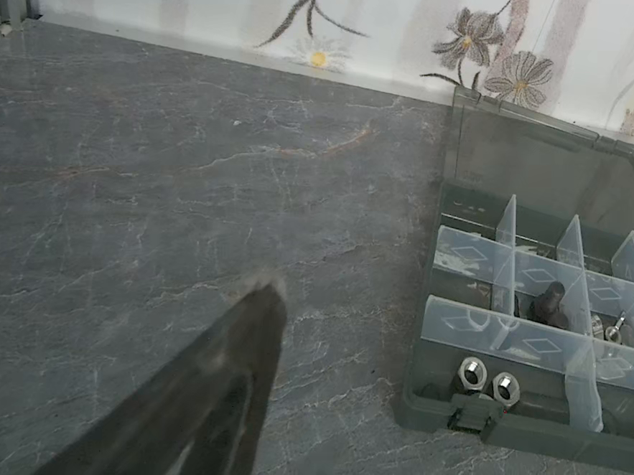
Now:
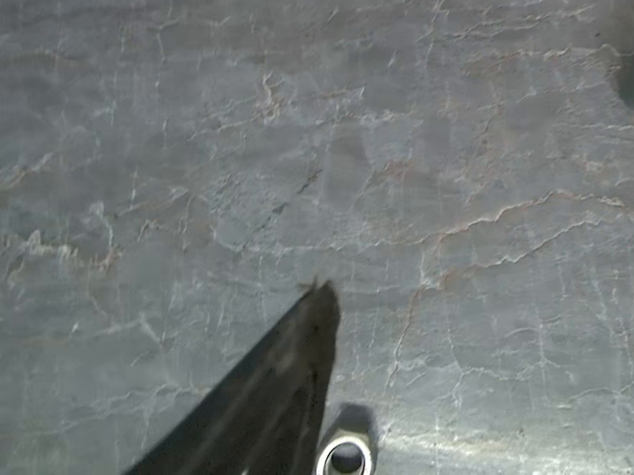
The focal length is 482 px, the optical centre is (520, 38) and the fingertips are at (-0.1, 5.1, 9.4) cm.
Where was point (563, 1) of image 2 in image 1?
[343, 350]
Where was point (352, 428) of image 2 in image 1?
out of view
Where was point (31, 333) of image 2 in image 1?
out of view
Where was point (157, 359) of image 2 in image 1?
out of view
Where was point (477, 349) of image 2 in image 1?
out of view
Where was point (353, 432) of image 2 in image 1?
out of view
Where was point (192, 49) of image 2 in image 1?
out of view
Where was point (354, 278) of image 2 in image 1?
out of view
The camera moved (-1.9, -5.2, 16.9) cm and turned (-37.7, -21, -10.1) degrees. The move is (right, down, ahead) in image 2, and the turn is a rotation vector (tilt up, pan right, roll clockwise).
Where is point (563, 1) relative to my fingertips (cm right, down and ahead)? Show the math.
Same point in image 1: (343, 350)
Lens distortion: small
Corrected for the turn = (343, 350) rotated by (37.7, 21, 10.1) degrees = (527, -24)
Disparity in x = 527 − 563 = -36 px
Pixels from centre = 527 − 520 = 7 px
Depth = (focal length × move right − pixels from centre × move ahead) ÷ disparity = (482 × (-1.9) − 7 × 16.9) ÷ (-36) = (-915.8 − 118.3) ÷ (-36) = -1034.1 ÷ (-36) = 28.7 cm
Right of the camera = (x − centre x) × depth ÷ focal length = (563 − 520) × 28.7 ÷ 482 = 2.6 cm
Down from the camera = (y − centre y) × depth ÷ focal length = (1 − 38) × 28.7 ÷ 482 = -2.2 cm
From the fingertips = (right, down, depth) − fingertips = (2.6, -2.2, 28.7) − (-0.1, 5.1, 9.4) = (2.7, -7.3, 19.3) cm
Is that point where the fingertips would close? no
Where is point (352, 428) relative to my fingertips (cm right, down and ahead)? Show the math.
Same point in image 1: out of view, so can't triangulate
Depth by eye ≈ 22.1 cm
Right of the camera ≈ -7.8 cm
Down from the camera ≈ 16.7 cm
From the fingertips = (right, down, depth) − fingertips = (-7.8, 16.7, 22.1) − (-0.1, 5.1, 9.4) = (-7.7, 11.6, 12.7) cm
Is that point where the fingertips would close? no
